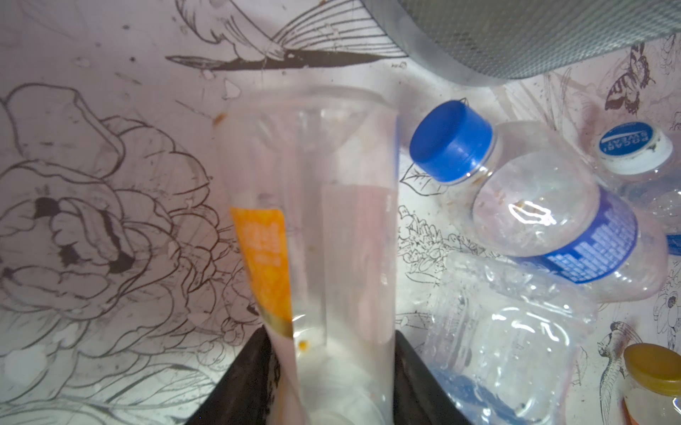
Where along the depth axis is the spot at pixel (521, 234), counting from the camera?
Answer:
I'd say 11.3 centimetres.
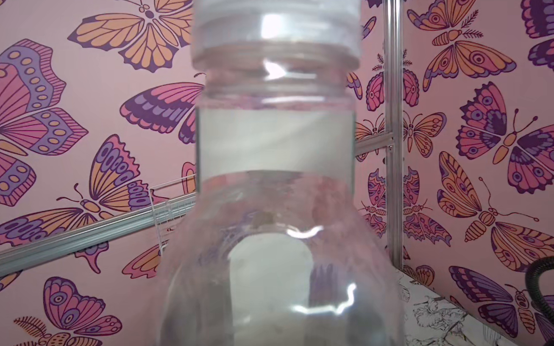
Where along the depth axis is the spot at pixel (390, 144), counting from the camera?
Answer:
I'd say 84.6 centimetres.
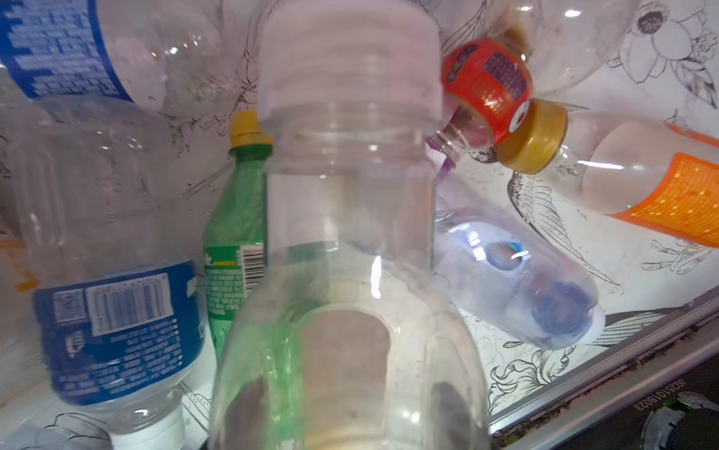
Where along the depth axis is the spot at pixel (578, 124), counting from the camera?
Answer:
I'd say 18.4 centimetres.
